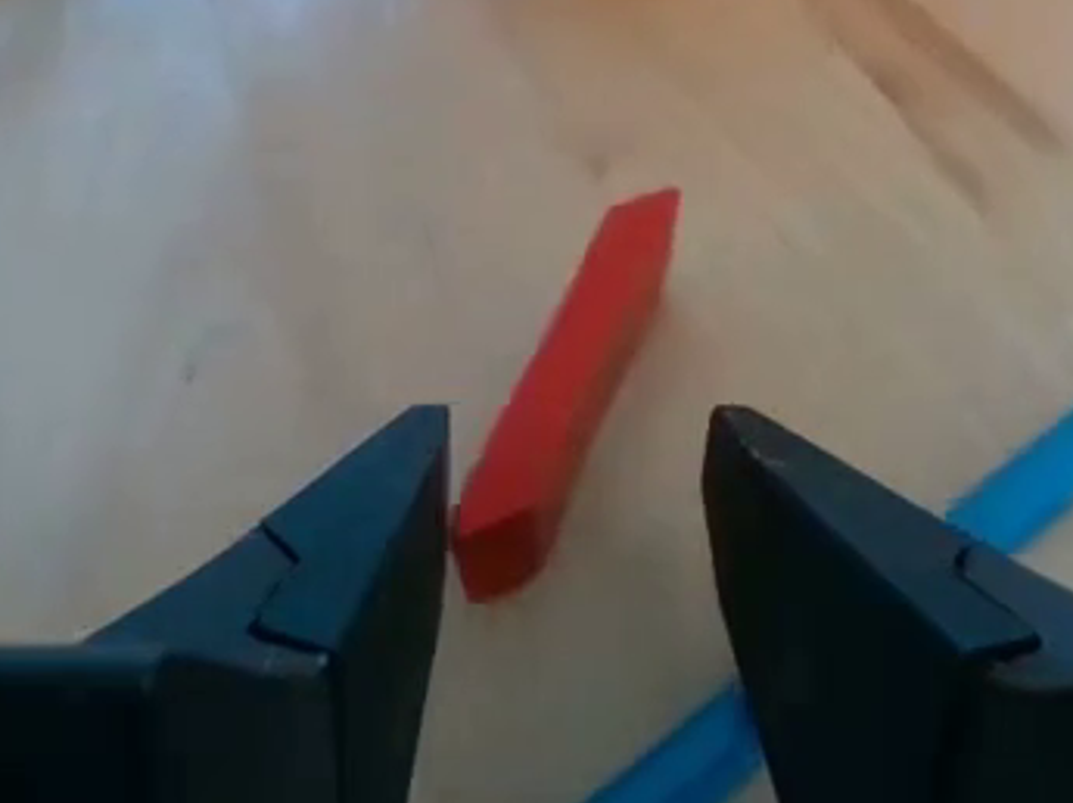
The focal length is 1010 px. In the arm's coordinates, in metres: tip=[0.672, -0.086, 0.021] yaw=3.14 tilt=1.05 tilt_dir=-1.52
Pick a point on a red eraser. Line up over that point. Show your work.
Red eraser: at (570, 381)
Spot straight below the gripper: (590, 490)
Offset right in the image ≈ -0.002 m
Offset up in the image ≈ 0.011 m
Image right, in the arm's axes = (cos(yaw), sin(yaw)) = (cos(3.14), sin(3.14)) = (-1.000, 0.002)
Image up, in the arm's axes = (-sin(yaw), cos(yaw)) = (-0.002, -1.000)
Move = offset right * image right + offset up * image up = -0.002 * (-1.000, 0.002) + 0.011 * (-0.002, -1.000) = (0.002, -0.011) m
Goal = tip + move = (0.672, -0.086) + (0.002, -0.011) = (0.674, -0.097) m
Distance to move = sqrt(0.002^2 + (-0.011)^2) = 0.011 m
Lined up already (within 0.02 m)? 0.011 < 0.02, so yes
